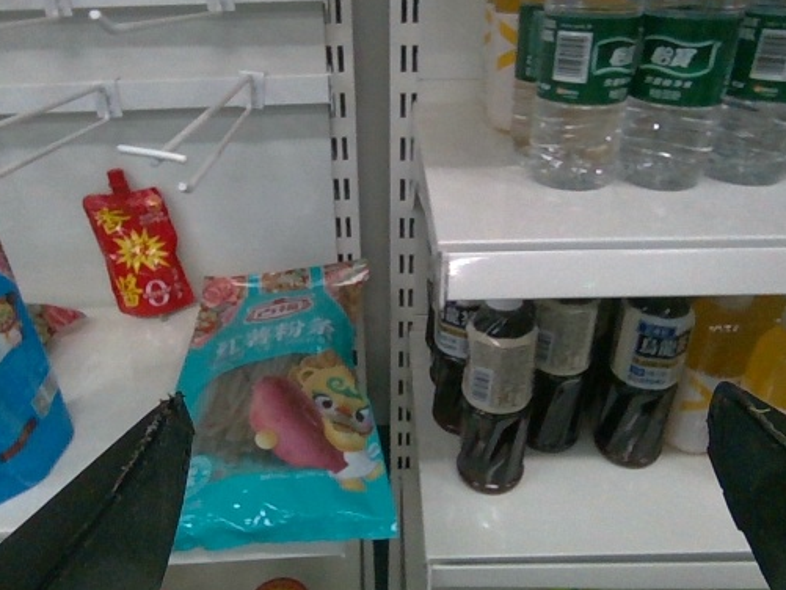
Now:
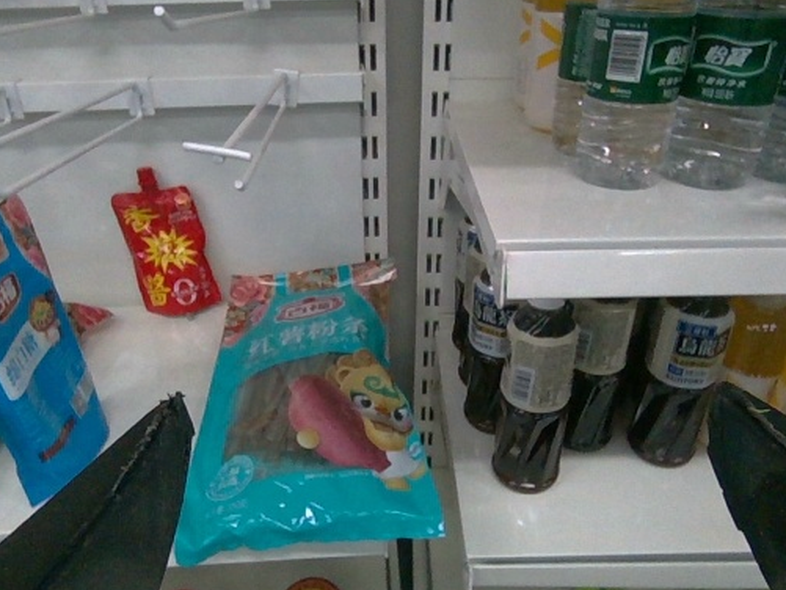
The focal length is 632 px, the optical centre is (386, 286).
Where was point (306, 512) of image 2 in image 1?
[260, 512]
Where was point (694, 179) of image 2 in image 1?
[647, 180]
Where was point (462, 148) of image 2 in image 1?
[421, 149]
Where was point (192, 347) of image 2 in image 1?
[165, 348]
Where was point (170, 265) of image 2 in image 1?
[142, 267]
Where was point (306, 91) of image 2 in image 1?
[273, 93]
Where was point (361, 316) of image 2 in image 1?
[329, 317]
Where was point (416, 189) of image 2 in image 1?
[387, 189]
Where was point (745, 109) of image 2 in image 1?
[693, 109]
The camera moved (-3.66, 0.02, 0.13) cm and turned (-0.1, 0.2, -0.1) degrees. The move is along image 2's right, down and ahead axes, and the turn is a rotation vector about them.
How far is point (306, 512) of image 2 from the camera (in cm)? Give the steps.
In image 1: (260, 512)
Lens distortion: small
Without the rotation = (260, 512) rotated by (0.1, -0.2, 0.1) degrees = (257, 511)
Disparity in x = 257 − 306 = -49 px
Pixels from centre = 257 − 386 = -129 px
Depth = (focal length × move right − pixels from centre × move ahead) / disparity = (632 × (-3.66) − (-129) × 0.13) / (-49) = (-2313.12 − (-16.77)) / (-49) = -2296.35 / (-49) = 46.9 cm
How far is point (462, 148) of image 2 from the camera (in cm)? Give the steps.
In image 1: (421, 149)
Lens distortion: small
Without the rotation = (421, 149) rotated by (0.1, -0.2, 0.1) degrees = (419, 148)
Disparity in x = 419 − 462 = -43 px
Pixels from centre = 419 − 386 = 33 px
Depth = (focal length × move right − pixels from centre × move ahead) / disparity = (632 × (-3.66) − 33 × 0.13) / (-43) = (-2313.12 − 4.29) / (-43) = -2317.41 / (-43) = 53.9 cm
